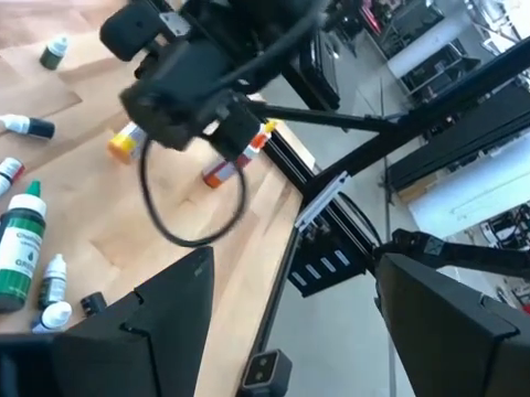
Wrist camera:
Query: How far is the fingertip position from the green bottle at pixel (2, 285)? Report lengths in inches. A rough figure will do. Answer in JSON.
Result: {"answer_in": 10}
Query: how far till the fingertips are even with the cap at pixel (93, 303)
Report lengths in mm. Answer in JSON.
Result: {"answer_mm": 171}
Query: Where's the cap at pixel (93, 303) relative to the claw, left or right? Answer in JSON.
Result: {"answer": "left"}
